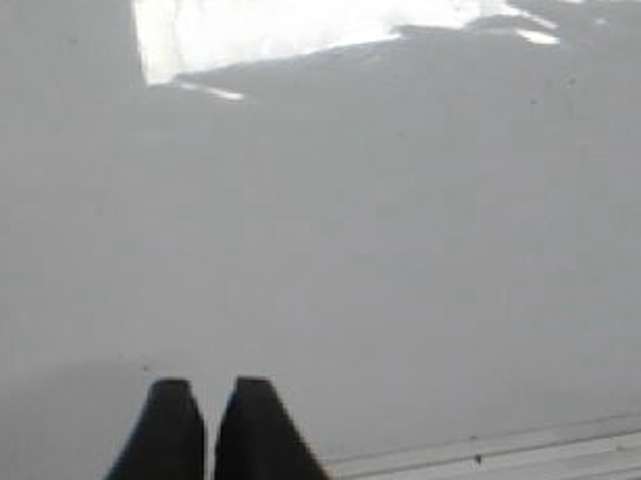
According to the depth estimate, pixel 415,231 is 17 centimeters from the camera.
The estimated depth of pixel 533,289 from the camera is 17 centimeters.
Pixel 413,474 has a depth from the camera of 16 centimeters.
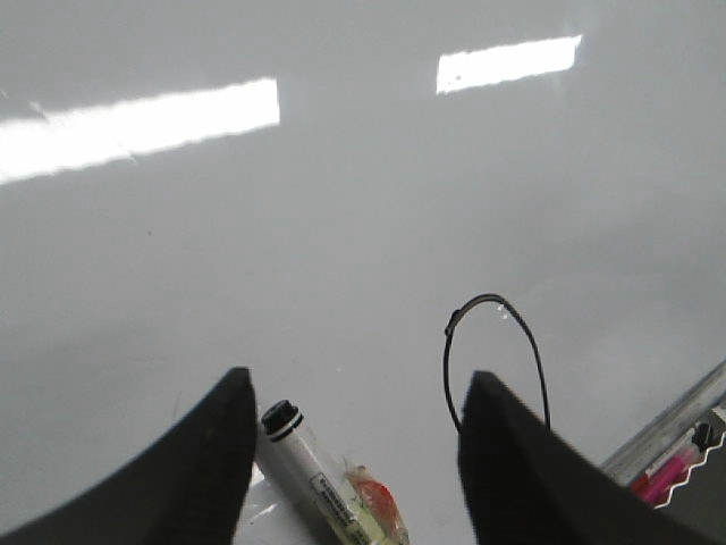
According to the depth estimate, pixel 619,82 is 42 centimeters from the camera.
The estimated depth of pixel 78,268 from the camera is 20 centimeters.
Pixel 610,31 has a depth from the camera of 42 centimeters.
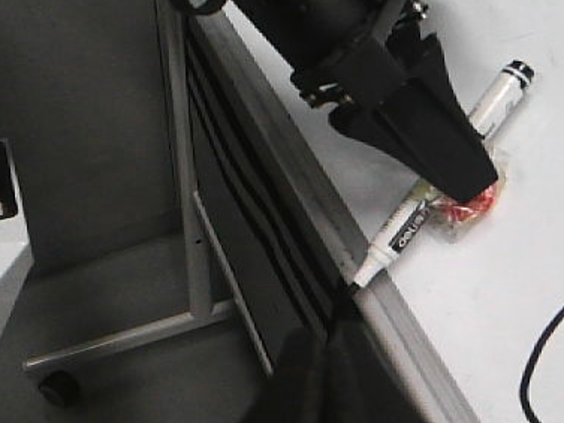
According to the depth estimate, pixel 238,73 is 46 centimeters from the camera.
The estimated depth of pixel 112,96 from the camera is 103 centimeters.
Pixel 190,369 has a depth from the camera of 124 centimeters.
